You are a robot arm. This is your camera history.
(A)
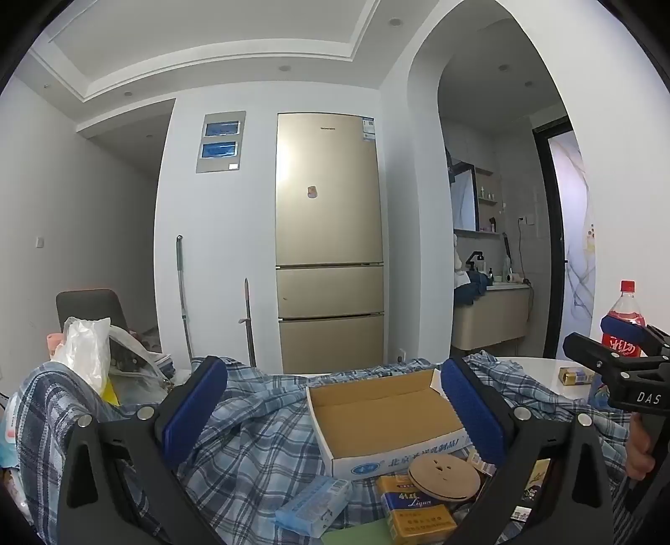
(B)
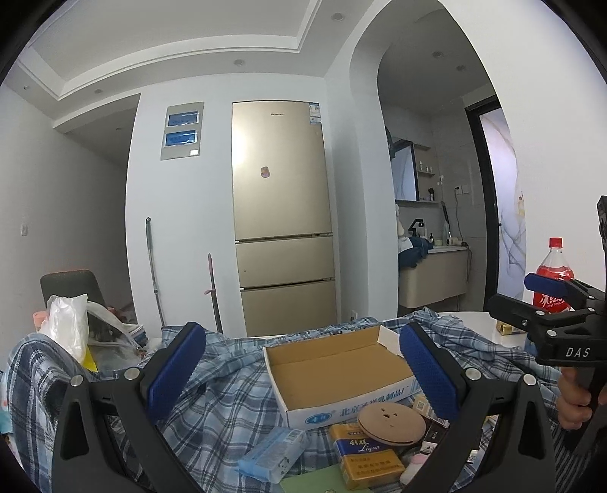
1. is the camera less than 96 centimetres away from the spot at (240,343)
Yes
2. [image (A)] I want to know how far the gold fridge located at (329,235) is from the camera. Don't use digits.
One hundred twenty centimetres
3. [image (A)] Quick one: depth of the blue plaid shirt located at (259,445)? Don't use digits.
Twenty-eight centimetres
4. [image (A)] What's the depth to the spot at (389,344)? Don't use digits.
One hundred eighty-four centimetres
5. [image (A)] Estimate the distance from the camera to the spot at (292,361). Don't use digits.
One hundred twenty-one centimetres
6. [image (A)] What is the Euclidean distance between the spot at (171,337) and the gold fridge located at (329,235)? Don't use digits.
One hundred thirty-four centimetres
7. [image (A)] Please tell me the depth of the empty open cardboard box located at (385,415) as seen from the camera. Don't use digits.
Thirty-six centimetres
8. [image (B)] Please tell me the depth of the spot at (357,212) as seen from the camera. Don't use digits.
One hundred fifty-one centimetres
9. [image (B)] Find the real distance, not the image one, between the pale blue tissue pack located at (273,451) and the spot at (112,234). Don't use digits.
Three hundred seventy-three centimetres
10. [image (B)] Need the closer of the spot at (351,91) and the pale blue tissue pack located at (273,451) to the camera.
The pale blue tissue pack located at (273,451)
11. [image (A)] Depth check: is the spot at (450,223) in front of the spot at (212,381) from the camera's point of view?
No
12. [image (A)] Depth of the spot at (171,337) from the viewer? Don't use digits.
One hundred fifty-four centimetres
